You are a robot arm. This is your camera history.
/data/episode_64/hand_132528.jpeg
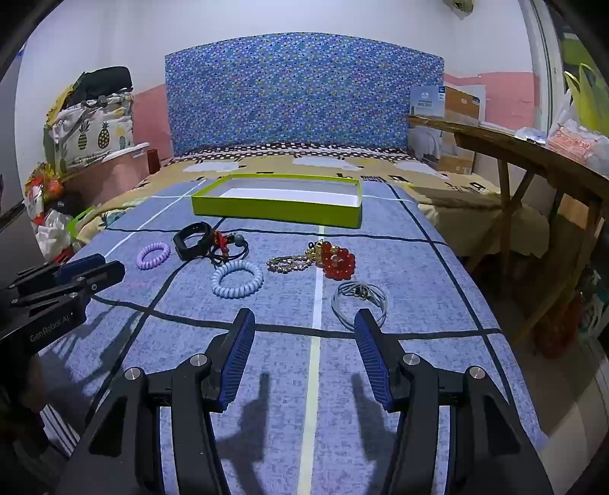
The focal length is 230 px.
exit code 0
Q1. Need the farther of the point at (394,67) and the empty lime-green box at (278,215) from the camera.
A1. Of the pair the point at (394,67) and the empty lime-green box at (278,215), the one farther out is the point at (394,67).

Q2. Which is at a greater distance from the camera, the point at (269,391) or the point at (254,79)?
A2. Depth comparison of the point at (269,391) and the point at (254,79): the farther is the point at (254,79).

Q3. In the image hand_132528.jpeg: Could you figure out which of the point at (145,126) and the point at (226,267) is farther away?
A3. Given the point at (145,126) and the point at (226,267), the farther one from the lens is the point at (145,126).

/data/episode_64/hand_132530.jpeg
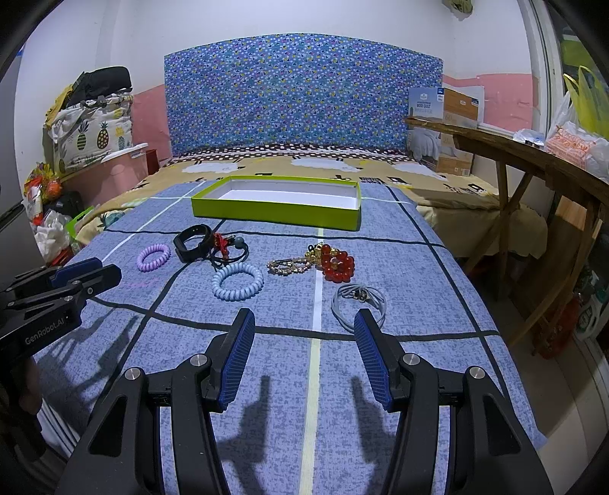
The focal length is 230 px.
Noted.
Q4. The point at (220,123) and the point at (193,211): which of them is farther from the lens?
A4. Of the point at (220,123) and the point at (193,211), the more remote from the camera is the point at (220,123).

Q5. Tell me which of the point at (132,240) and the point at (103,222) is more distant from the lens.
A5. Seen from the camera, of the point at (132,240) and the point at (103,222) the further one is the point at (103,222).

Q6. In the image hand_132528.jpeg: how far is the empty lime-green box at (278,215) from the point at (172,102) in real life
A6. The segment joining the point at (172,102) and the empty lime-green box at (278,215) has a length of 1593 millimeters.

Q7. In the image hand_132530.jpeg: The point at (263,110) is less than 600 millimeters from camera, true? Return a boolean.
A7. false

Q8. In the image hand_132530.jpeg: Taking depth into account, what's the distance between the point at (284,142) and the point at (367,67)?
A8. Taking depth into account, the point at (284,142) and the point at (367,67) are 784 millimeters apart.

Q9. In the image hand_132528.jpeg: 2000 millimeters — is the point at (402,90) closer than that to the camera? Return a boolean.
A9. true

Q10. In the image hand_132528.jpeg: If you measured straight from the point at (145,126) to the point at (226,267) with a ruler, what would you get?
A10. The straight-line distance between the point at (145,126) and the point at (226,267) is 1764 millimeters.

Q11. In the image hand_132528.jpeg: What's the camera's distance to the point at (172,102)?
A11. The point at (172,102) is at a depth of 1197 millimeters.

